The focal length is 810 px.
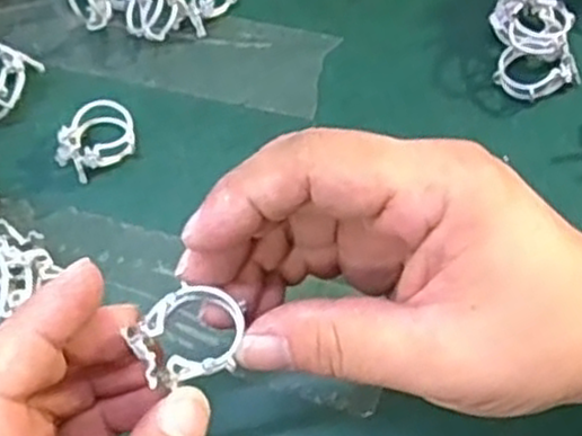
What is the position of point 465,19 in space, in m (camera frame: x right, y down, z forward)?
(0.075, -0.086, 0.347)

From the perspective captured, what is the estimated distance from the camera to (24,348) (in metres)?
0.189

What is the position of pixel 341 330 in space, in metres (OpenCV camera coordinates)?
(0.013, 0.029, 0.209)

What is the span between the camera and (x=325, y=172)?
0.196 m

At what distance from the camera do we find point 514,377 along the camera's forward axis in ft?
0.655

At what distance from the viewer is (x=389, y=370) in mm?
204

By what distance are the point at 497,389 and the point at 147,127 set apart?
18.9 cm

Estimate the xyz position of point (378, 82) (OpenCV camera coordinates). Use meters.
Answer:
(0.037, -0.057, 0.337)

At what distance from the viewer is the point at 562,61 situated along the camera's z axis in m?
0.323

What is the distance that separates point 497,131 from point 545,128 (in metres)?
0.019

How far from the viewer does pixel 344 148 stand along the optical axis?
198mm

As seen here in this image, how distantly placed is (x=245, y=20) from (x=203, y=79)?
3.5 cm

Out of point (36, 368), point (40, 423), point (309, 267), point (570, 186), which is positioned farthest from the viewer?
point (570, 186)

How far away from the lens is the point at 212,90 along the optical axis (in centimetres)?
33.8

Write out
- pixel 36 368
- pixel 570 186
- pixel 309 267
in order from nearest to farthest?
1. pixel 36 368
2. pixel 309 267
3. pixel 570 186

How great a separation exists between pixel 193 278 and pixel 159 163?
113 mm

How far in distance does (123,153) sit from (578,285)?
0.188 metres

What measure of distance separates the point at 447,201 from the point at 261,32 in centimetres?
18.0

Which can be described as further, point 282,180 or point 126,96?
point 126,96

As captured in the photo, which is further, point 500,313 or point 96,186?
point 96,186

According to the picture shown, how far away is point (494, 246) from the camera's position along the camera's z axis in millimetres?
195

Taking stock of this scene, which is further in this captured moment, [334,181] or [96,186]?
[96,186]

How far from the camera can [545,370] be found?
0.658 ft
